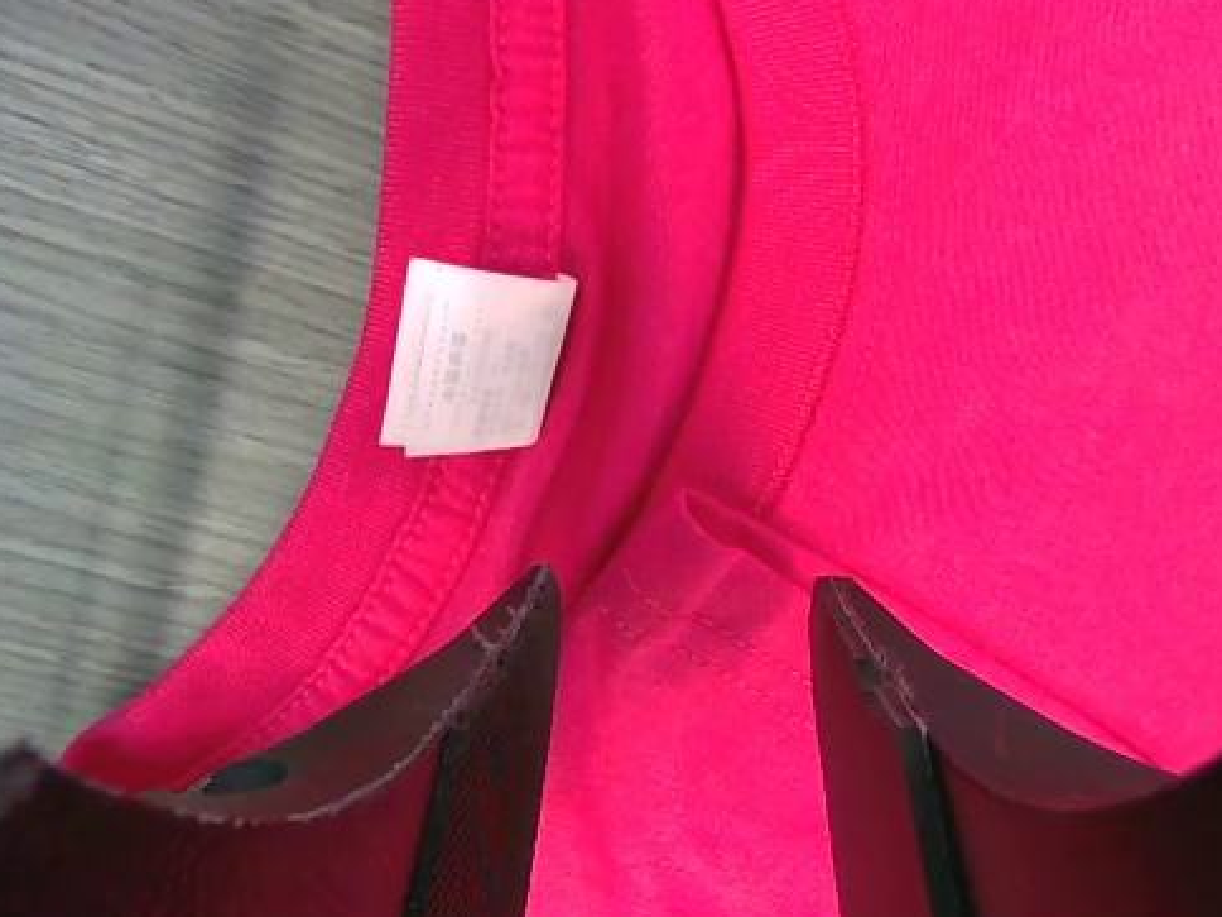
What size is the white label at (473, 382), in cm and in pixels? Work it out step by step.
Real size ≈ 2.5 cm
Opposite edges: (462, 454), (491, 275)
Size in pixels = √((491 − 462)² + (454 − 275)²) = 181 px
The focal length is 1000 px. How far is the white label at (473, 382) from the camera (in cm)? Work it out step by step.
Depth = focal length × real size / size in pixels = 1000 × 2.5 / 181 = 13.8 cm
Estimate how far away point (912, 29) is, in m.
0.153
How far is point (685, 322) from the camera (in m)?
0.153
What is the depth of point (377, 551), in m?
0.152
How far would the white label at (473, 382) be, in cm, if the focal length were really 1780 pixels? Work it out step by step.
Depth = focal length × real size / size in pixels = 1780 × 2.5 / 181 = 24.6 cm
